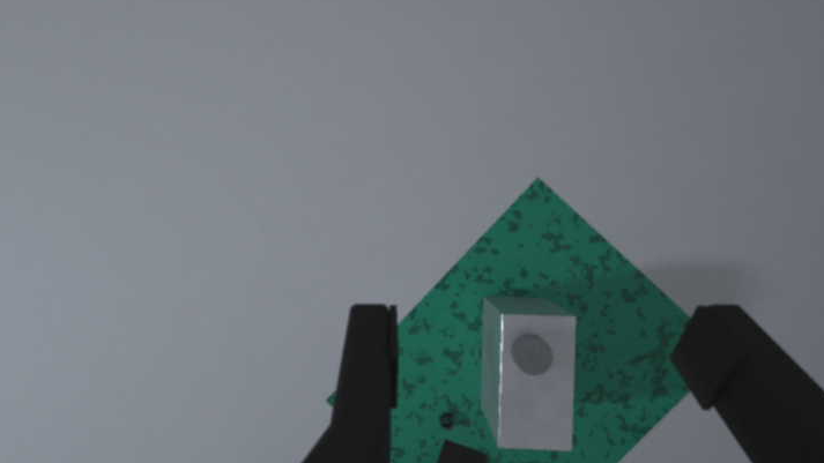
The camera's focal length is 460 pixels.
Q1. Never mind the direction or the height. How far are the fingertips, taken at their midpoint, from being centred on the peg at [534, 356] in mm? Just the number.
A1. 105

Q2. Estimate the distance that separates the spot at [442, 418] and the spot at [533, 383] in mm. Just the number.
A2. 113

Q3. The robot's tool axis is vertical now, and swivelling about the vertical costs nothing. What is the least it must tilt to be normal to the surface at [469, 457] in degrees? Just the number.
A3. 36

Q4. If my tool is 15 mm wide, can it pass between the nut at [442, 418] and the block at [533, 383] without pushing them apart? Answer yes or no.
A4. yes

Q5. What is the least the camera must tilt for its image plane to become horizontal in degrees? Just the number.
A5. 3

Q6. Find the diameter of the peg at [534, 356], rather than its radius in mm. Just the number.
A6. 28

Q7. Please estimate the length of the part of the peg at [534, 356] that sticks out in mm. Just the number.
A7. 13

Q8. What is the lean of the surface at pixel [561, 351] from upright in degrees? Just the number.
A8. 90

